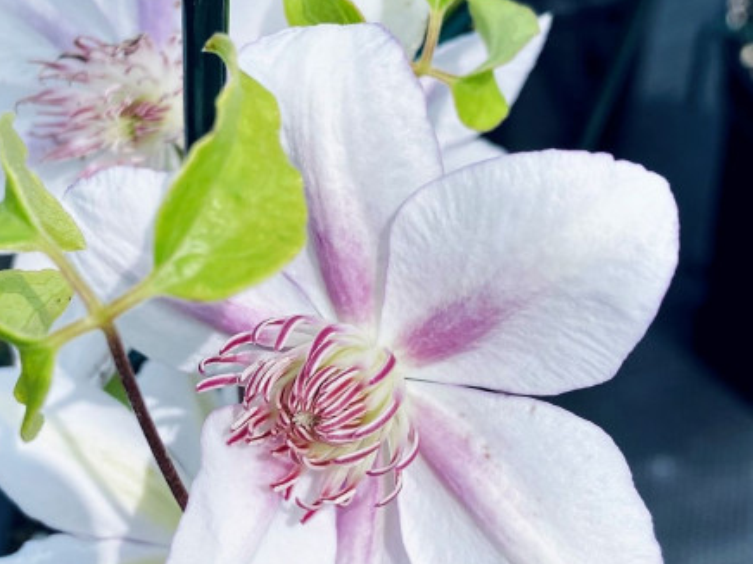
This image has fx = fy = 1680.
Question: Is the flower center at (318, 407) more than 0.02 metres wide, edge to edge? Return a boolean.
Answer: true

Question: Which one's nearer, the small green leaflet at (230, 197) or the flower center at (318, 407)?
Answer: the small green leaflet

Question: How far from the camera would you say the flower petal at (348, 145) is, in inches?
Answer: ~11.9 inches

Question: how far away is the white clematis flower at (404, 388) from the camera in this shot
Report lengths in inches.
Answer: ~13.0 inches

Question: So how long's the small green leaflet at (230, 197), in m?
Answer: ~0.040 metres

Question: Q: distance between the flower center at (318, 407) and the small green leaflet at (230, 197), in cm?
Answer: ~7.0 centimetres

